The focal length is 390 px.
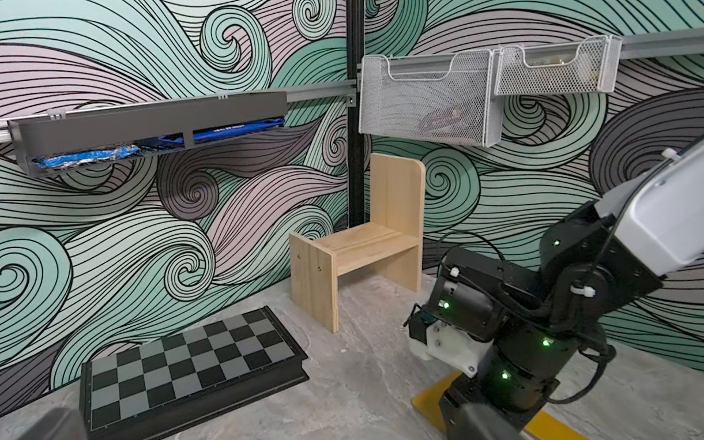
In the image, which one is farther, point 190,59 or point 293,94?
point 293,94

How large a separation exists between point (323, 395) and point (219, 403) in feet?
0.48

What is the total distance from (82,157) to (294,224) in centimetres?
54.5

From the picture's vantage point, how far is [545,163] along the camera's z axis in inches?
30.30

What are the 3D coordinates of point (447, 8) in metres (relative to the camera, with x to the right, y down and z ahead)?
(0.174, -0.383, 0.798)

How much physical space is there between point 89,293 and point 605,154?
0.87 m

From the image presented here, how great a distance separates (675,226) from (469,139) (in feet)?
1.41

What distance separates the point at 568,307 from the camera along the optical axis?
367 mm

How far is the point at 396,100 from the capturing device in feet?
2.68

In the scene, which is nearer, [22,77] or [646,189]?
[646,189]

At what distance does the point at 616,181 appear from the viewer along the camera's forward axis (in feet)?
2.36

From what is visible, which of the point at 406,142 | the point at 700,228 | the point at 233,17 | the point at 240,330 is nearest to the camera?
the point at 700,228

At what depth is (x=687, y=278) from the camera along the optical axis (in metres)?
0.70

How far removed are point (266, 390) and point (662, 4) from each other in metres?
0.75

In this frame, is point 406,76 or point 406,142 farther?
point 406,142

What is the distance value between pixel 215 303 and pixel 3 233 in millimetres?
402

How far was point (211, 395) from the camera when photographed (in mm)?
505

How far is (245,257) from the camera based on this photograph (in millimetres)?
818

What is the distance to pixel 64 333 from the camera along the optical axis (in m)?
0.56

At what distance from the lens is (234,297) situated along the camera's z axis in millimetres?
811

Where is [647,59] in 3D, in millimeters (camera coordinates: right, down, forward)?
(409, -218, 658)

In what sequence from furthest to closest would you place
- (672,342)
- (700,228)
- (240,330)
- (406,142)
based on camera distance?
(406,142)
(672,342)
(240,330)
(700,228)

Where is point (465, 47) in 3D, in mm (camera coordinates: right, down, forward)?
(205, -311, 800)
